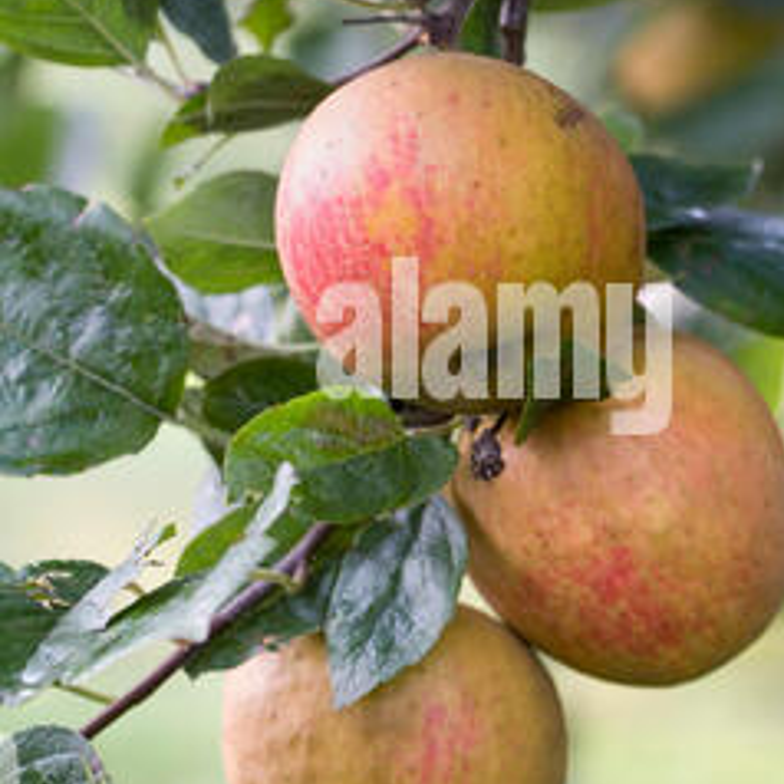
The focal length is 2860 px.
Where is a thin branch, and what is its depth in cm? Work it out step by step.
Position in the image: (212, 634)
Edge pixels: (87, 739), (331, 528)
Size in pixels = sqrt((331 - 87)^2 + (739 - 528)^2) = 323 px
Physical size: about 6.5 cm
Distance = focal length * physical size / size in pixels = 2860 * 6.5 / 323 = 57.6 cm
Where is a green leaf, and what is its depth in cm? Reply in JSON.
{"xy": [769, 275], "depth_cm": 63.2}
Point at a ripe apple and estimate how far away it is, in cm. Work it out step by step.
Position in the image: (452, 196)
Edge pixels: (278, 209), (637, 182)
Size in pixels = sqrt((637 - 278)^2 + (209 - 182)^2) = 360 px
Physical size: about 6.8 cm
Distance = focal length * physical size / size in pixels = 2860 * 6.8 / 360 = 54.0 cm
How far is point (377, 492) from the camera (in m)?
0.547
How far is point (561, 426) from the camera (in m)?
0.601
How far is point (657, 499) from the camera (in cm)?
59.6
